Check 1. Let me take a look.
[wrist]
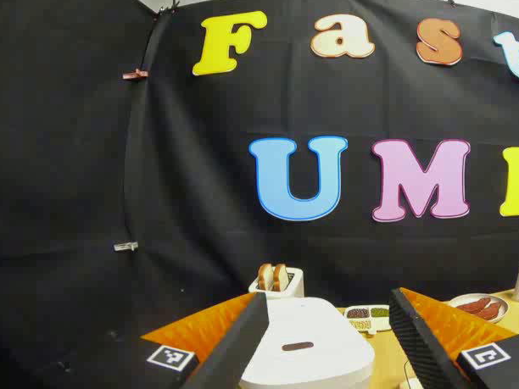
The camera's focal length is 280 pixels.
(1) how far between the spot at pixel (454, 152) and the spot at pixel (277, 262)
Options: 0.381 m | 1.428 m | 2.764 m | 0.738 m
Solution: 0.738 m
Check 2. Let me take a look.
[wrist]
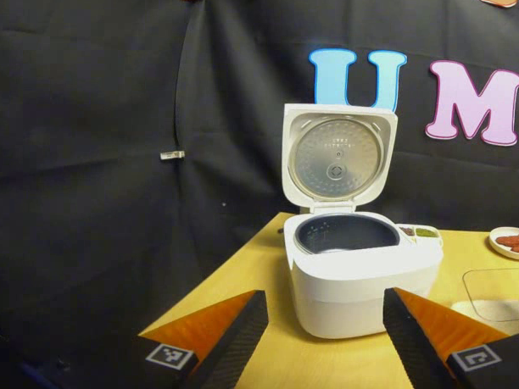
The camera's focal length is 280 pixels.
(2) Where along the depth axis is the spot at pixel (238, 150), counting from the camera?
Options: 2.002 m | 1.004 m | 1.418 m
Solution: 1.004 m
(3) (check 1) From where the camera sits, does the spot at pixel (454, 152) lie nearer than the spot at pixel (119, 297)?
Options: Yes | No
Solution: Yes
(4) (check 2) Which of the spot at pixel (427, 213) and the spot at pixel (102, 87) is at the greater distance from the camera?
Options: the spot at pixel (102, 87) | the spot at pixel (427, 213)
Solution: the spot at pixel (427, 213)
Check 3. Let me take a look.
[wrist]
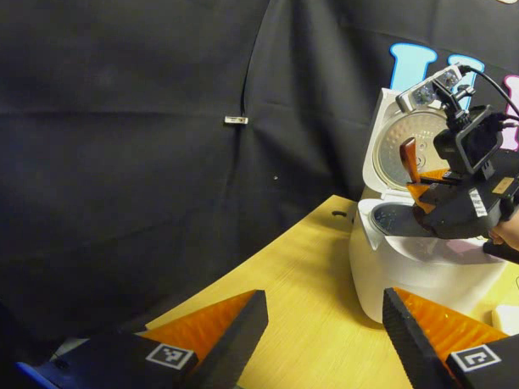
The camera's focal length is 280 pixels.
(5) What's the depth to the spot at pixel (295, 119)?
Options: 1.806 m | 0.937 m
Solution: 0.937 m
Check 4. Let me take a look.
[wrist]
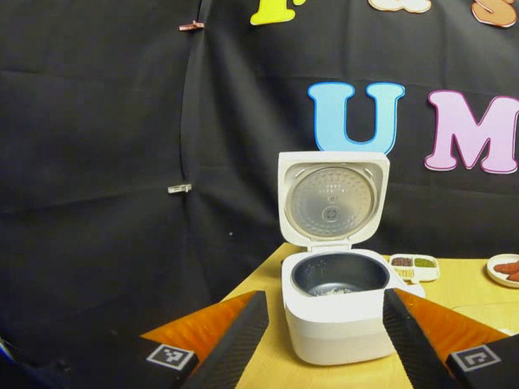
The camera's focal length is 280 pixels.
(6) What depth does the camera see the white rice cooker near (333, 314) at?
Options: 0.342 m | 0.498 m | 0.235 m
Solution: 0.342 m
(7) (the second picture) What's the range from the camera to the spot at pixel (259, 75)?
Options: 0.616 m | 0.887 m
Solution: 0.887 m
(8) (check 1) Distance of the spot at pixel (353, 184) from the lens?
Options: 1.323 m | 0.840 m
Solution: 0.840 m
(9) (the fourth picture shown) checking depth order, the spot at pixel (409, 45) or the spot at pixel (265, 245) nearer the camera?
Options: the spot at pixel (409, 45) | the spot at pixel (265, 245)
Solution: the spot at pixel (409, 45)
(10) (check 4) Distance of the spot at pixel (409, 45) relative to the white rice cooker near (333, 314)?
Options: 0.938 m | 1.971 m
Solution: 0.938 m
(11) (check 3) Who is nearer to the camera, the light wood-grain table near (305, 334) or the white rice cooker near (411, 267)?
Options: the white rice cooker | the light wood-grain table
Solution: the white rice cooker
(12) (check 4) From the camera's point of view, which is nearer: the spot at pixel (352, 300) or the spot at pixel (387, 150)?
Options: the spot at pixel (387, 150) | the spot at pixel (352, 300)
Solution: the spot at pixel (352, 300)
